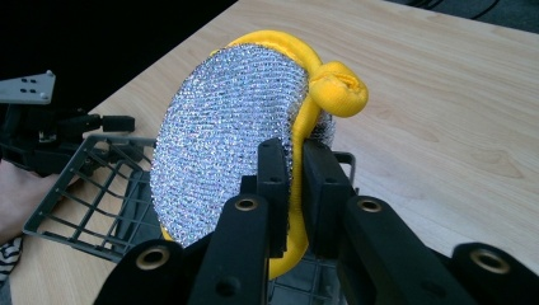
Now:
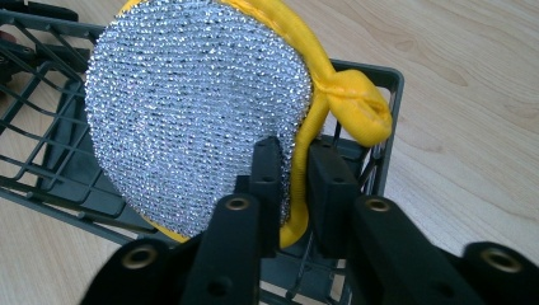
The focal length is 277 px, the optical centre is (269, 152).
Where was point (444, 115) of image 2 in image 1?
[422, 167]
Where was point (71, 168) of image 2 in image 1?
[136, 236]
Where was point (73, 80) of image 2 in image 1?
[136, 170]
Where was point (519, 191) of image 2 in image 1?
[492, 225]
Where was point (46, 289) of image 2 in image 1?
out of view
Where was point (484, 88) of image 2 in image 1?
[453, 142]
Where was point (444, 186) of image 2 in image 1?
[429, 226]
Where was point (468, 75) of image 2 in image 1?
[438, 133]
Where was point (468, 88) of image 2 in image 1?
[439, 143]
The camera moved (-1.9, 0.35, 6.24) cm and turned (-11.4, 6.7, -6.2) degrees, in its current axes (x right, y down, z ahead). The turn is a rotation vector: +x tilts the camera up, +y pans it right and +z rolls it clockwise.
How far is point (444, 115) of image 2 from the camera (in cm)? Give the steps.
Match in image 1: (422, 167)
Lens distortion: small
With the camera's turn undone = (422, 167) rotated by (11.4, -6.7, 6.2) degrees = (383, 126)
Shift in x = 383 - 444 = -61 px
Pixels from centre = 383 - 269 = 114 px
Depth = (focal length × move right - pixels from centre × move ahead) / shift = (277 × (-1.9) - 114 × 6.24) / (-61) = (-526.3 - 711.36) / (-61) = -1237.66 / (-61) = 20.3 cm
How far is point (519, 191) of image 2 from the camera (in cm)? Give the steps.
Match in image 1: (492, 225)
Lens distortion: small
With the camera's turn undone = (492, 225) rotated by (11.4, -6.7, 6.2) degrees = (431, 184)
Shift in x = 431 - 519 = -88 px
Pixels from centre = 431 - 269 = 162 px
Depth = (focal length × move right - pixels from centre × move ahead) / shift = (277 × (-1.9) - 162 × 6.24) / (-88) = (-526.3 - 1010.88) / (-88) = -1537.18 / (-88) = 17.5 cm
